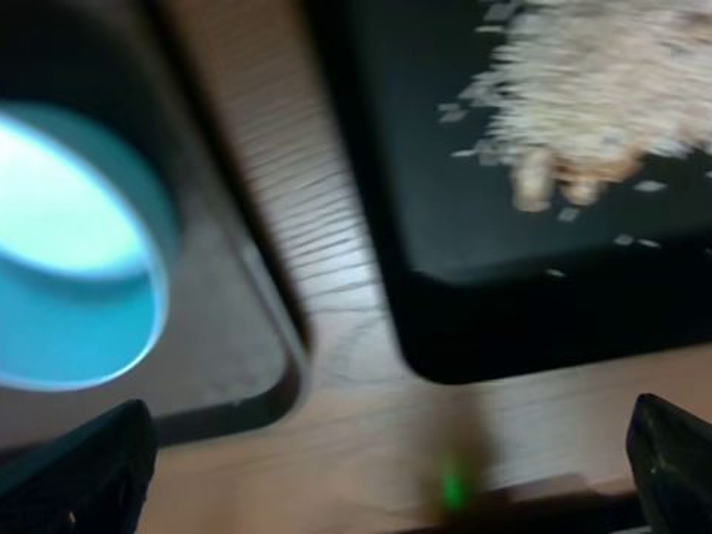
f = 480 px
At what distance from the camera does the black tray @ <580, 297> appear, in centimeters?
The depth is 22 centimeters.
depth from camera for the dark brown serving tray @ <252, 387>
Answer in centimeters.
It's 27 centimeters away.
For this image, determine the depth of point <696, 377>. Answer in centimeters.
Somewhere near 25 centimeters.
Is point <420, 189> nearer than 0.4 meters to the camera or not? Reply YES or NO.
YES
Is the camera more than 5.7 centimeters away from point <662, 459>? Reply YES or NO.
YES
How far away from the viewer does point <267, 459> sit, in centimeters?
I'd estimate 31 centimeters.
